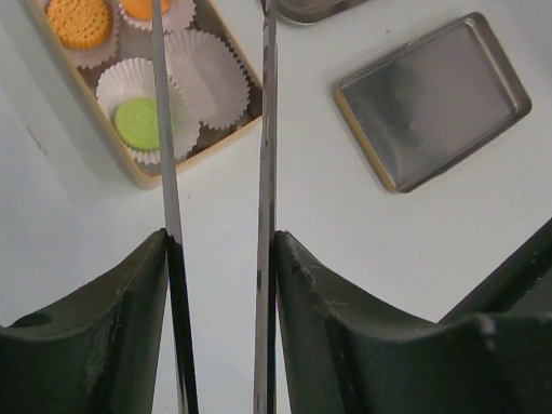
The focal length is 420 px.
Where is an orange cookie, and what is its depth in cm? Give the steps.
Pixel: (79, 16)
Edges: (55, 33), (104, 2)
Span in pixels = √((104 - 55)² + (33 - 2)²) = 58 px
Actual span ≈ 4.5 cm
Depth = focal length · actual span / span in pixels = 420 · 4.5 / 58 = 32.6 cm
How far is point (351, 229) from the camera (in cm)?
37.0
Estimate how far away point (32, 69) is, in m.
0.33
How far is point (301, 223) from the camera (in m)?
0.36
